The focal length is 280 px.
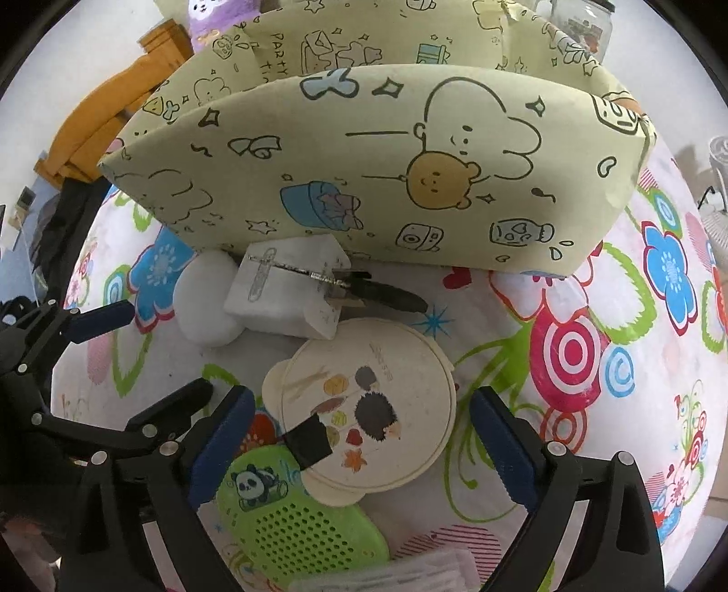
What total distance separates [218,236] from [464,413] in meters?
0.140

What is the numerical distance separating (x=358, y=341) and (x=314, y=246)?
0.043 m

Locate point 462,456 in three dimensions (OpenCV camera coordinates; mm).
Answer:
(44, 64, 106)

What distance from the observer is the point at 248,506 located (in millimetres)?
105

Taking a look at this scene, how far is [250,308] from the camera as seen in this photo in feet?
0.365

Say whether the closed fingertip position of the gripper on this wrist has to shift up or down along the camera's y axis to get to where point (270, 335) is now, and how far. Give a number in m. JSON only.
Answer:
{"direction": "up", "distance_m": 0.024}

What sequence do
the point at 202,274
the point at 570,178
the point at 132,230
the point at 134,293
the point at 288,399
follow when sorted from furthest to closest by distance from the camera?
the point at 132,230 > the point at 134,293 > the point at 202,274 > the point at 288,399 > the point at 570,178

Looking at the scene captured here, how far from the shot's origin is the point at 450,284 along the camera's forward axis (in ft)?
0.420

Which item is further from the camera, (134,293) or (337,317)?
(134,293)

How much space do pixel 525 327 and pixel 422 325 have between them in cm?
5.1

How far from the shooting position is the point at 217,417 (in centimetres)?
8.3

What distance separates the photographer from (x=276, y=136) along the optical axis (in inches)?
2.30

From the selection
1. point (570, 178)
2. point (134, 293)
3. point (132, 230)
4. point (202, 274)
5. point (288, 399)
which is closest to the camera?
point (570, 178)

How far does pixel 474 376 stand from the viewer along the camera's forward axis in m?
0.115

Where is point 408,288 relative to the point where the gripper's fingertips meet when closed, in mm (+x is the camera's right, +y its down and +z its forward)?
(21, -47, 1)

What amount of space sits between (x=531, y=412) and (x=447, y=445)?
4.2cm

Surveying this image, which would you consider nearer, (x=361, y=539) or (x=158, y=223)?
(x=361, y=539)

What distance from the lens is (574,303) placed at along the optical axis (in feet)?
0.376

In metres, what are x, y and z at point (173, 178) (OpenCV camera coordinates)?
(-0.067, -0.047, 0.074)

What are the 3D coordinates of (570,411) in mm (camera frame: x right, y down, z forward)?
(101, 48, 101)

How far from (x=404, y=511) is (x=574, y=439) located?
90 millimetres

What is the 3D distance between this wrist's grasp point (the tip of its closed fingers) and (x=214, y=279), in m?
0.095

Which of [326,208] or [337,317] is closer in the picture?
[326,208]

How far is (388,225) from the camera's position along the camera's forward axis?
95 millimetres

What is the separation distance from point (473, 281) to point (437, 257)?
2.7 cm

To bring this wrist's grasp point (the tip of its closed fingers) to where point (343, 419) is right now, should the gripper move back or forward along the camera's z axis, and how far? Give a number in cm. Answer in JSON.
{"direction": "back", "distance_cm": 2.5}

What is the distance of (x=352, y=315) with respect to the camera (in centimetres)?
13.0
